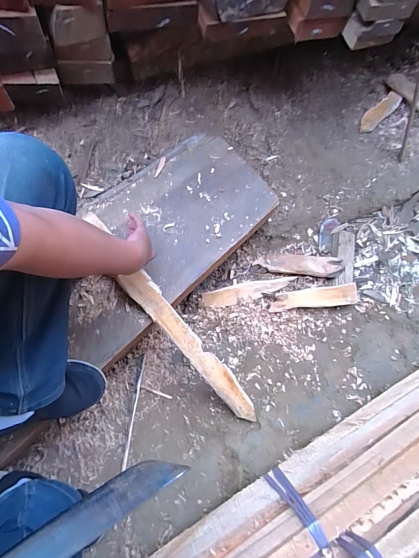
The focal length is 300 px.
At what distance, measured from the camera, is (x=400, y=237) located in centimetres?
96.2

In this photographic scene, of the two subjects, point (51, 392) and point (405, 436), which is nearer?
point (51, 392)

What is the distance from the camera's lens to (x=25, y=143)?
34.7 cm

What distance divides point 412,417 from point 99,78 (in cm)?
105.4

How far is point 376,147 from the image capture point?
959 millimetres

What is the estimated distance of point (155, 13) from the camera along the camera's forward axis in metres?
0.644

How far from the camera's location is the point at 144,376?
2.609 feet

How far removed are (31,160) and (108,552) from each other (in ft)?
2.433

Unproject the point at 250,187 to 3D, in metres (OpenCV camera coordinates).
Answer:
(0.105, -0.233, 0.756)

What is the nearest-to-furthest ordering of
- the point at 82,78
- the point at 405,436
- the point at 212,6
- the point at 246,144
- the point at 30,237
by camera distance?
the point at 30,237, the point at 405,436, the point at 212,6, the point at 82,78, the point at 246,144

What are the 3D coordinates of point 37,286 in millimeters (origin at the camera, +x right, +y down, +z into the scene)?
(-238, 11, 412)

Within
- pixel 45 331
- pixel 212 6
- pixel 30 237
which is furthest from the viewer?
pixel 212 6

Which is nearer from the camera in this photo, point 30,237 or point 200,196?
point 30,237

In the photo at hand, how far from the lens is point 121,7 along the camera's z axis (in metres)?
0.619

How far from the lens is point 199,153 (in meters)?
0.763

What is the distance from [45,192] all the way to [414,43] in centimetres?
131.3

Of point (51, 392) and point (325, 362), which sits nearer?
point (51, 392)

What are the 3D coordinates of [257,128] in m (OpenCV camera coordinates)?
(0.148, -0.462, 0.913)

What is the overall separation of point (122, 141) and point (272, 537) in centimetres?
93.1

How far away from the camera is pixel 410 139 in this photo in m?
0.978

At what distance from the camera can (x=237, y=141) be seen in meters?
0.896

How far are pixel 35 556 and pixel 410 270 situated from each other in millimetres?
1076

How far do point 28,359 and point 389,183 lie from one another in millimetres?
1058
